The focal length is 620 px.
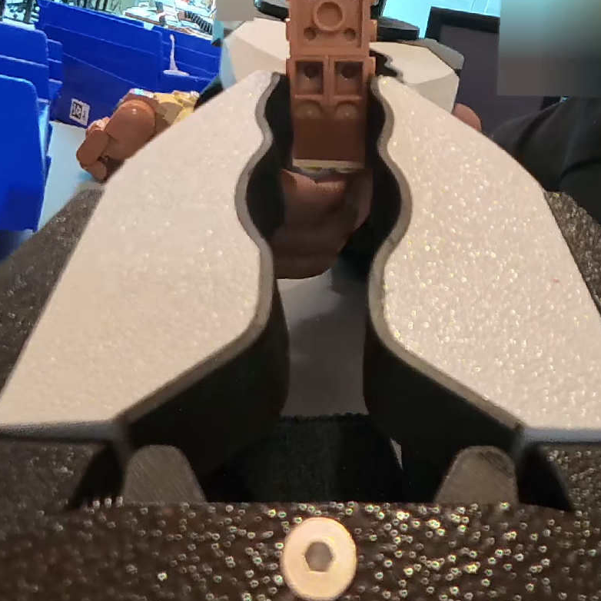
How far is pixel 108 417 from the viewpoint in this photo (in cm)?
6.9

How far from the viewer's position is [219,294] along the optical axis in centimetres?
7.9

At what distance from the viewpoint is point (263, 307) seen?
0.253 feet

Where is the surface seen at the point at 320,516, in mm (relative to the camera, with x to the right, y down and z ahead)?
(2, 17, 58)

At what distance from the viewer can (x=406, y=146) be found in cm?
9.9

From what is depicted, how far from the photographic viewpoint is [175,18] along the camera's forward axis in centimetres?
283.8

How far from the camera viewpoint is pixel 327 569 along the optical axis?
0.194ft

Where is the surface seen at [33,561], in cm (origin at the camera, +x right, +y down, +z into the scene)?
(-2.1, 1.9, 5.7)

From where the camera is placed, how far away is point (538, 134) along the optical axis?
1.329ft

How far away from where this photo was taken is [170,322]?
76 millimetres

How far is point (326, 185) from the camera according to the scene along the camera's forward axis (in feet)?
0.862
